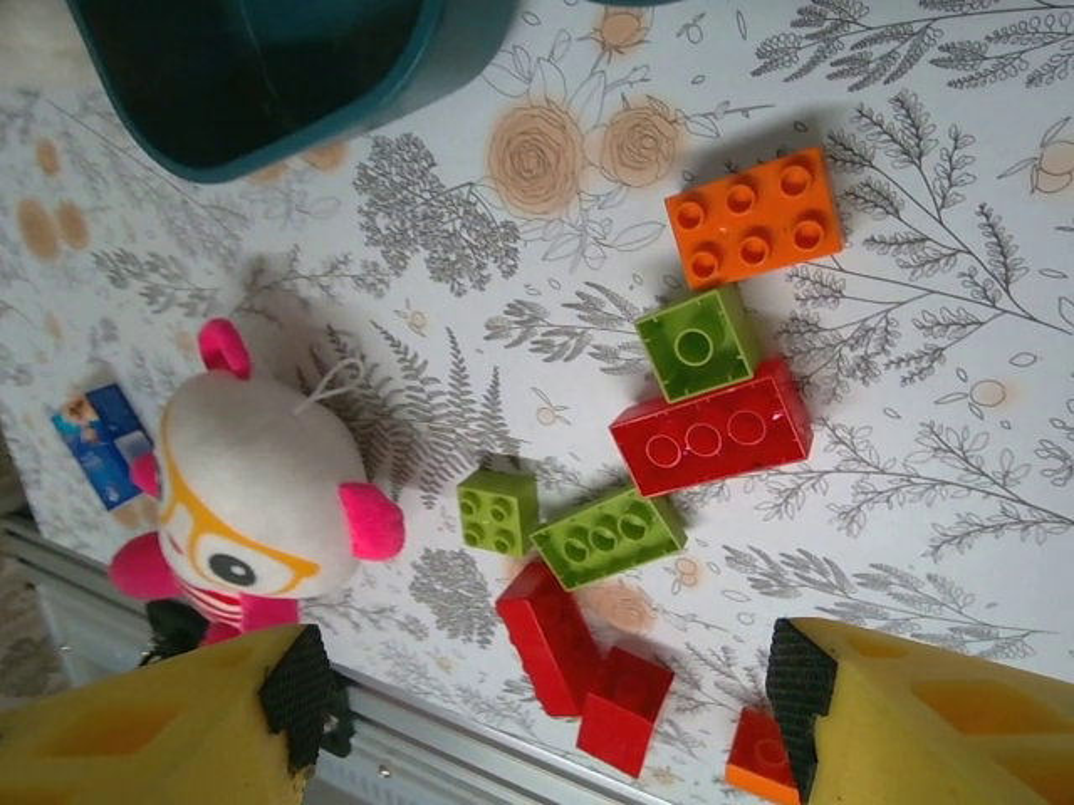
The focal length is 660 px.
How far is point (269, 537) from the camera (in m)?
0.283
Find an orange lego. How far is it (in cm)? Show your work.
Location: (762, 218)
Edge pixels: (677, 241), (830, 198)
Apparent span = √((830 − 677)² + (241 − 198)²) = 159 px
Real span ≈ 4.7 cm
Depth = focal length × real span / apparent span = 660 × 4.7 / 159 = 19.5 cm
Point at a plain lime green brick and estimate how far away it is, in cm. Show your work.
Location: (497, 502)
Edge pixels: (497, 472), (497, 552)
Apparent span = 552 − 472 = 80 px
Real span ≈ 3.6 cm
Depth = focal length × real span / apparent span = 660 × 3.6 / 80 = 29.7 cm
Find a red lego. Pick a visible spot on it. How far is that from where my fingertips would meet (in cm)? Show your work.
Where the fingertips would meet: at (550, 651), depth ≈ 9.3 cm
Red lego: at (747, 426), depth ≈ 22.2 cm
Forward = object depth − fingertip depth = 22.2 − 9.3 = 12.9 cm
Right of the fingertips ≈ 6.8 cm
Down from the fingertips ≈ -2.7 cm
Distance = √(forward² + right² + down²) = √(12.9² + 6.8² + (-2.7)²) = 14.8 cm
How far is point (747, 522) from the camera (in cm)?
25.8
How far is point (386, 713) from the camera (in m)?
0.424
